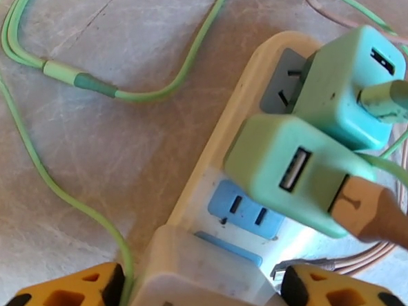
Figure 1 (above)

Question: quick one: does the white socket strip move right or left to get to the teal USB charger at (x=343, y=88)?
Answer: Right

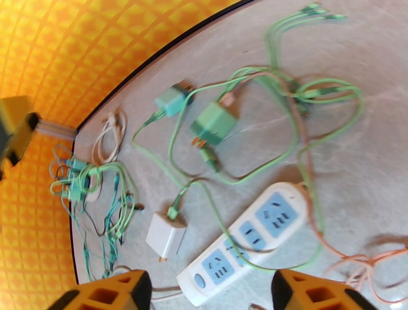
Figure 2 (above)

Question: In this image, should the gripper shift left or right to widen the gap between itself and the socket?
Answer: Left

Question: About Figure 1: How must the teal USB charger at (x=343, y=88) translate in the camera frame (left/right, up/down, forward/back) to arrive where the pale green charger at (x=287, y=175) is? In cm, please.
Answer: Left: 1.9 cm, then down: 2.6 cm, then forward: 0.1 cm

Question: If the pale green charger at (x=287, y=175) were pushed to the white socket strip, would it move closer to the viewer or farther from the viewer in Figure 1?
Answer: Farther

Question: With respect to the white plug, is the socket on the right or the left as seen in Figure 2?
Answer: Right

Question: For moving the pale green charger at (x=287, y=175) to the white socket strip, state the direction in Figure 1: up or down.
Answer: Up

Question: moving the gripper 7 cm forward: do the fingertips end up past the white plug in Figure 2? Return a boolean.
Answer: False

